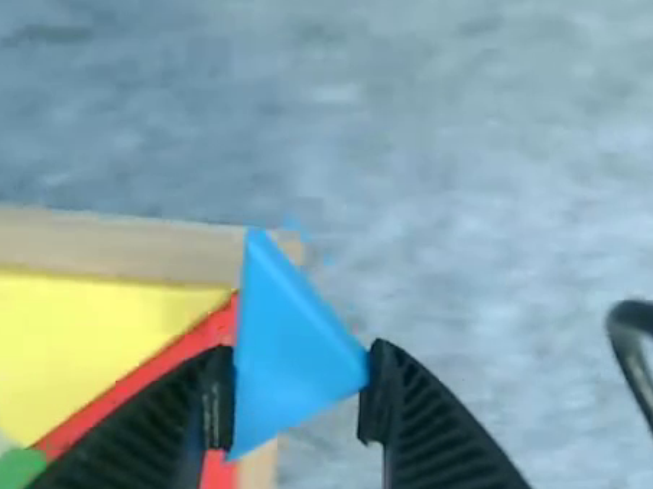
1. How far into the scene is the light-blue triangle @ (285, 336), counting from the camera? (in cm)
Roughly 11.3 cm from the viewpoint.
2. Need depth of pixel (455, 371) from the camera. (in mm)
It's about 160 mm away.
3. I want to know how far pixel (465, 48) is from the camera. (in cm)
Its depth is about 12.4 cm.
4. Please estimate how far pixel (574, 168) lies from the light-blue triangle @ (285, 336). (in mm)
I get 70 mm.
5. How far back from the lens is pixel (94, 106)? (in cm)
I'd estimate 12.7 cm.
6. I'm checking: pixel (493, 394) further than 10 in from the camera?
no
